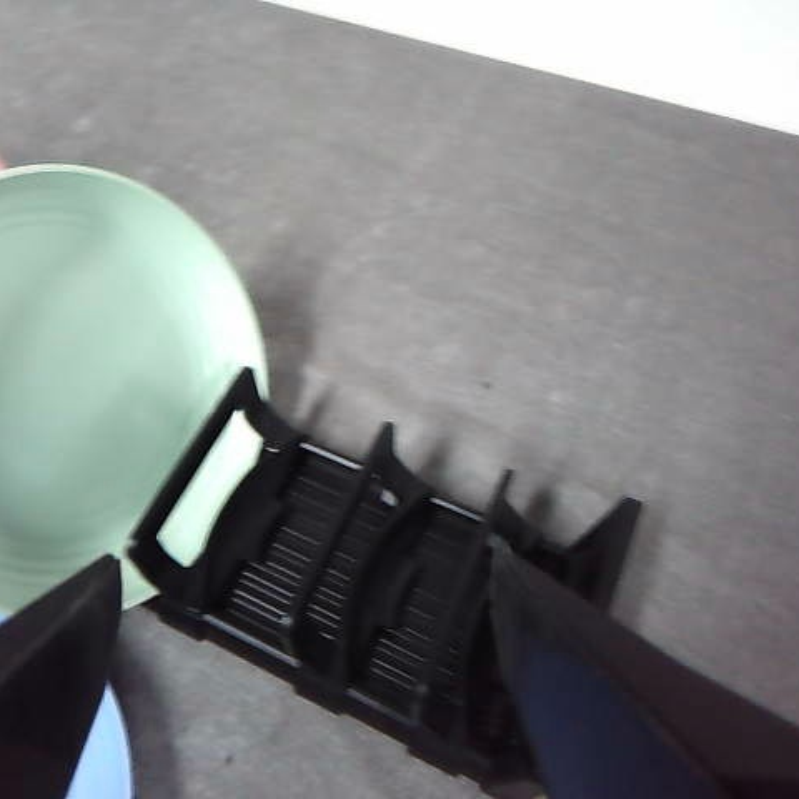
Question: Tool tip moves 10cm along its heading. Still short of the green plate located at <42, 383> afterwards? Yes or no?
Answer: yes

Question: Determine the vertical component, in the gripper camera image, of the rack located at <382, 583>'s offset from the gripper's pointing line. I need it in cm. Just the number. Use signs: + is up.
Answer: -14.2

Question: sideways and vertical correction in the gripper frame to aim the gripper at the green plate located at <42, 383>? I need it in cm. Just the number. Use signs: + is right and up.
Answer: [-12.1, -4.8]

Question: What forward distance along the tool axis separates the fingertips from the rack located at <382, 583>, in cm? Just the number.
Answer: 20.0

